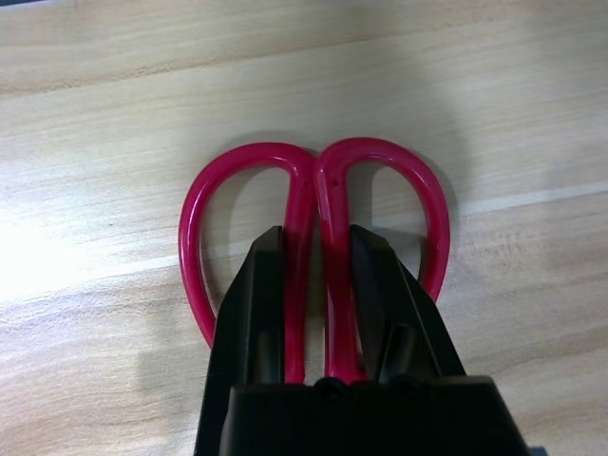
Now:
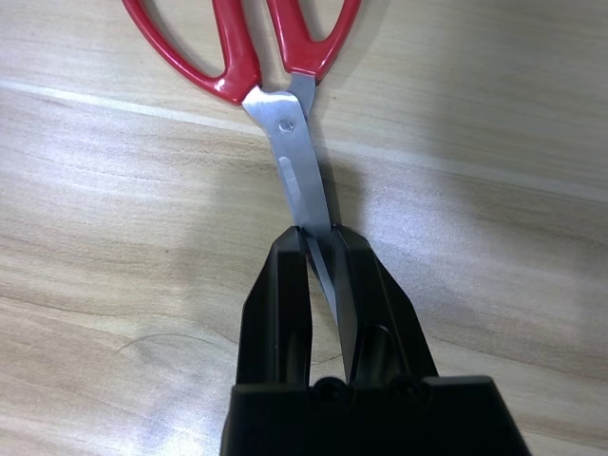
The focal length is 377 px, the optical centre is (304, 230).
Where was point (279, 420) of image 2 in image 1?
on the gripper
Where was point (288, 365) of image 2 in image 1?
on the gripper
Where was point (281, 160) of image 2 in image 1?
moved
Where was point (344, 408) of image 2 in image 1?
on the gripper
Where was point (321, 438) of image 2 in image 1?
on the gripper
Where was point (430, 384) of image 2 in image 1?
on the gripper
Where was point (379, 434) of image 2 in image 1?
on the gripper
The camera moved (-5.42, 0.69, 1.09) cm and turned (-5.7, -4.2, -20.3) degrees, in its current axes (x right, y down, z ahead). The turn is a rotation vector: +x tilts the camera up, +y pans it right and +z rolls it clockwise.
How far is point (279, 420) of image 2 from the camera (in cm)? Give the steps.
Match in image 1: it moves with the camera, so can't triangulate
Depth ≈ 6.1 cm
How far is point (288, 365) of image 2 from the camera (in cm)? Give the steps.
Match in image 1: it moves with the camera, so can't triangulate
Depth ≈ 8.1 cm
